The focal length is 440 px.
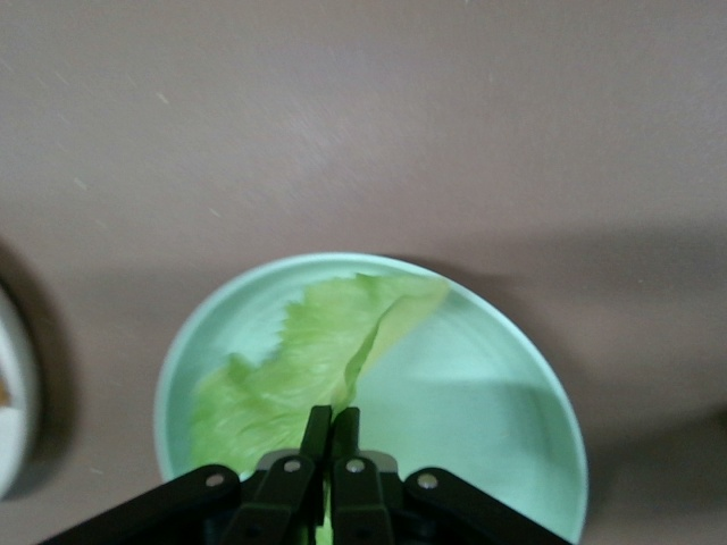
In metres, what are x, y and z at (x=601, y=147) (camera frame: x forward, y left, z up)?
(0.177, -0.095, 0.052)

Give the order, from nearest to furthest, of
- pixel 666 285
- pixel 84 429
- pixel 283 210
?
pixel 666 285 → pixel 283 210 → pixel 84 429

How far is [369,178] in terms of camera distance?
0.202 metres

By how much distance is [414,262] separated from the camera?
20.3 cm

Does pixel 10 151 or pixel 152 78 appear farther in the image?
pixel 10 151

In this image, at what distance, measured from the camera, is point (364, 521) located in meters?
0.090

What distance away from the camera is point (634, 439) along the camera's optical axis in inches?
7.63

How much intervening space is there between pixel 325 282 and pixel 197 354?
0.077m

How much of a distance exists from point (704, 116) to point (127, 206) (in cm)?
26.8

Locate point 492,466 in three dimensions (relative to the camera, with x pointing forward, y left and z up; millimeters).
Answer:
(202, -58, -89)

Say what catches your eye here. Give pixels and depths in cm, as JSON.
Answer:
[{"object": "lettuce leaf", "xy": [298, 369], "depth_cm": 19.9}]

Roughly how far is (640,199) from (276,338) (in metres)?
0.172

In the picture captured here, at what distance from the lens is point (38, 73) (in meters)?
0.234

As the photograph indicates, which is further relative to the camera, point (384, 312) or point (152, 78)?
point (152, 78)

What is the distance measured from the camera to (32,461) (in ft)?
0.943

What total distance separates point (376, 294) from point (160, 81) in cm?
15.3

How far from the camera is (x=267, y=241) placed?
0.219 m

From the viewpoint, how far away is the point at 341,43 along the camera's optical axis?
0.638 feet
